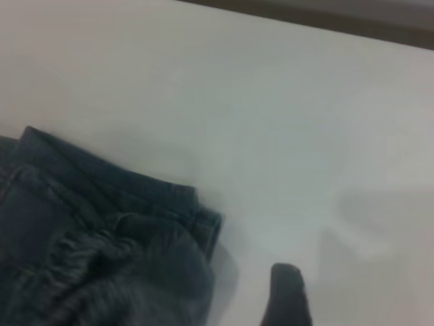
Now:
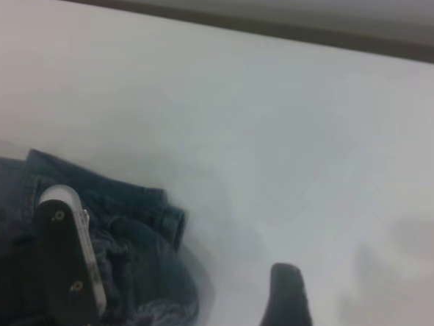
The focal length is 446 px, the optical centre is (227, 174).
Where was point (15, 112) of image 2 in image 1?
out of view
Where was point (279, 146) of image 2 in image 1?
[206, 128]
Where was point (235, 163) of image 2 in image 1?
[157, 148]
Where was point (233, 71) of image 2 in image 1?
[154, 41]
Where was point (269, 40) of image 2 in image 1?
[195, 7]
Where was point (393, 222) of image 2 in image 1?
[329, 212]
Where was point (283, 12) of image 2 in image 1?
out of view
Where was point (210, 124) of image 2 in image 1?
[128, 103]
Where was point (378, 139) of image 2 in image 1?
[314, 120]
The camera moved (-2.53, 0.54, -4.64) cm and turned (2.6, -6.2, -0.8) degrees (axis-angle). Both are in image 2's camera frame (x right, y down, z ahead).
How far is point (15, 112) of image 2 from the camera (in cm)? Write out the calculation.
Same point in image 1: out of view, so can't triangulate
Depth by eye ~ 49.5 cm
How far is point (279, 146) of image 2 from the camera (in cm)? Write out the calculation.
Same point in image 1: (206, 128)
Lens distortion: small
With the camera's turn undone = (206, 128) rotated by (-2.6, 6.2, 0.8) degrees = (255, 148)
Disparity in x = 255 - 279 = -24 px
Pixels from centre = 255 - 227 = 28 px
Depth = (focal length * move right - pixels from centre * move ahead) / disparity = (446 * (-2.53) - 28 * (-4.64)) / (-24) = (-1128.38 - (-129.92)) / (-24) = -998.46 / (-24) = 41.6 cm
